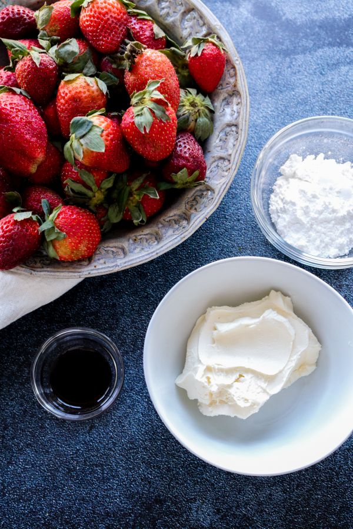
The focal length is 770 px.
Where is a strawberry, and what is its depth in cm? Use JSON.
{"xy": [150, 124], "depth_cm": 44.1}
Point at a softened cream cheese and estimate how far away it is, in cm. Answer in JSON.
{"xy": [247, 356], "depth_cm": 49.8}
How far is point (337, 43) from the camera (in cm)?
57.1
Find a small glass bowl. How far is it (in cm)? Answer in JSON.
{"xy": [53, 355], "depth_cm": 54.0}
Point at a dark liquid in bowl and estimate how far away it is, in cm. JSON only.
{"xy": [80, 377], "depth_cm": 53.9}
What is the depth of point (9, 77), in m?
0.467
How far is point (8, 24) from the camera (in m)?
0.477
